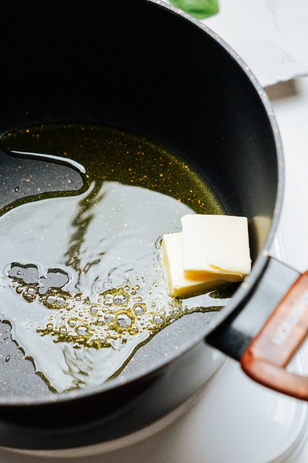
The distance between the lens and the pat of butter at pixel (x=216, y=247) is 34.3 centimeters.
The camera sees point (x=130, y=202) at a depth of 39.0 centimeters.
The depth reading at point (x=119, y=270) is 36.5 centimeters.
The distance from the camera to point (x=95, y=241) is 37.6 centimeters.
